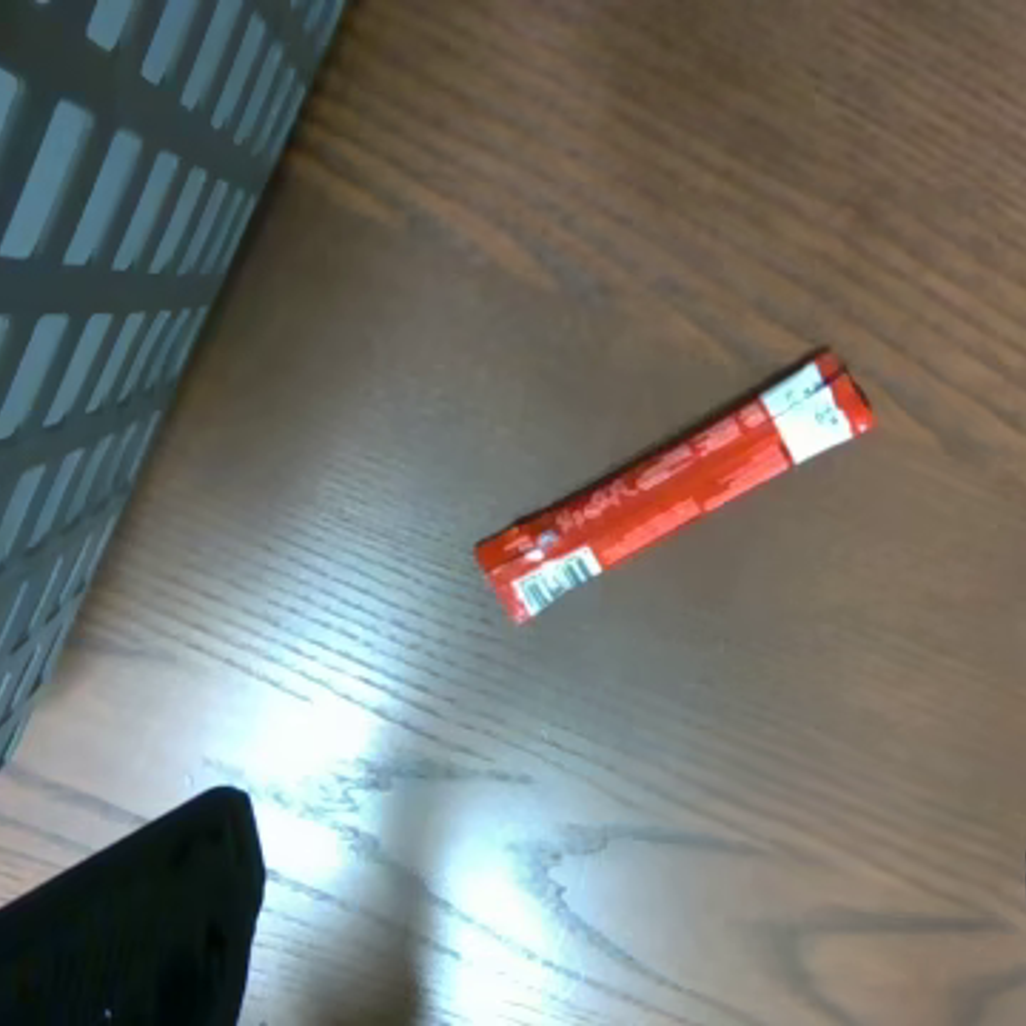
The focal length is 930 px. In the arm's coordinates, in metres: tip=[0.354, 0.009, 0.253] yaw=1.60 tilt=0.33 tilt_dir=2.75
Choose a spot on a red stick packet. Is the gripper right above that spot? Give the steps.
Red stick packet: at (799, 414)
Where the gripper would land: (539, 495)
Error right in the picture ~ 0.098 m
Error up in the picture ~ 0.031 m
Picture right, in the arm's axes = (cos(yaw), sin(yaw)) = (cos(1.60), sin(1.60)) = (-0.029, 1.000)
Picture up, in the arm's axes = (-sin(yaw), cos(yaw)) = (-1.000, -0.029)
Move = error right * picture right + error up * picture up = 0.098 * (-0.029, 1.000) + 0.031 * (-1.000, -0.029) = (-0.034, 0.097) m
New position = tip + move = (0.354, 0.009) + (-0.034, 0.097) = (0.320, 0.106) m
Distance to move = sqrt((-0.034)**2 + 0.097**2) = 0.103 m
Lined up (within 0.02 m)? 0.103 >= 0.02, so no
